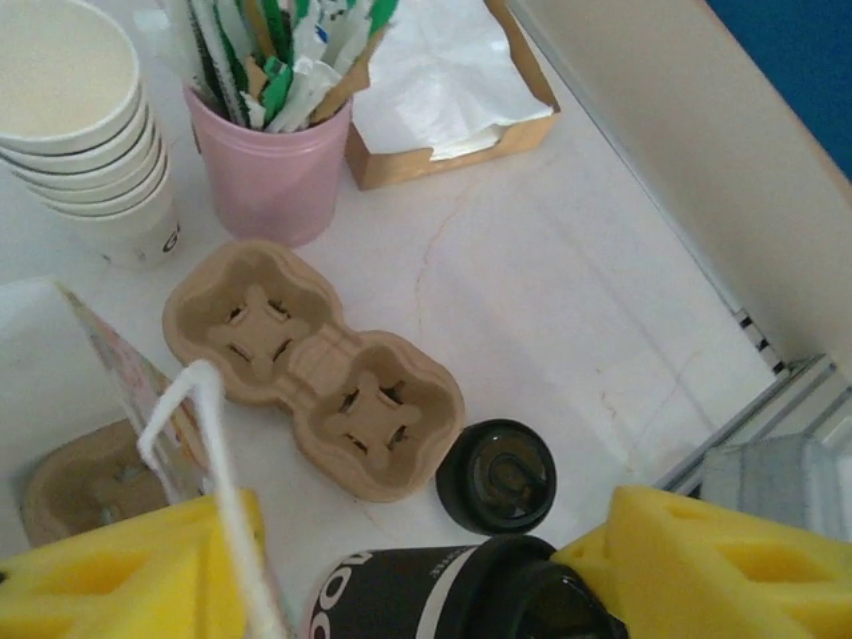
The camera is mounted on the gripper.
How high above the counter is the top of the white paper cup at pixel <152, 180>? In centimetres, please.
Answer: ~12.3 centimeters
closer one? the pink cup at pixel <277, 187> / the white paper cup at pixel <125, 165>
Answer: The white paper cup
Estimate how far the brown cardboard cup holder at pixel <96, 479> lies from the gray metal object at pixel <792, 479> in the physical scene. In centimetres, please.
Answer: ~37.3 centimeters
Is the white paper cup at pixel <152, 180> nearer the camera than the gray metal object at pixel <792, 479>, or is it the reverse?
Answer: The gray metal object
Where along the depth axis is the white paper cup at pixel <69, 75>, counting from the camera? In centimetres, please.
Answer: ~26.0 centimeters
